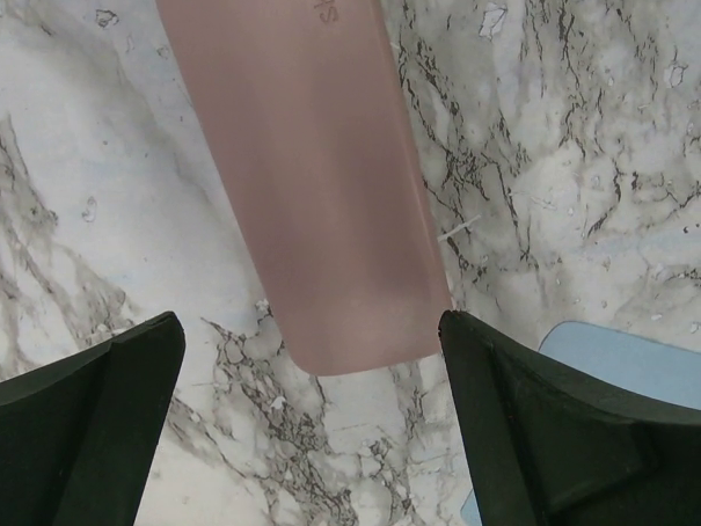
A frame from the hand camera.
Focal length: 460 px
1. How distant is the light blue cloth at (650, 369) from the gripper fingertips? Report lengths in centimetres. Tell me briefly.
Looks like 17cm.
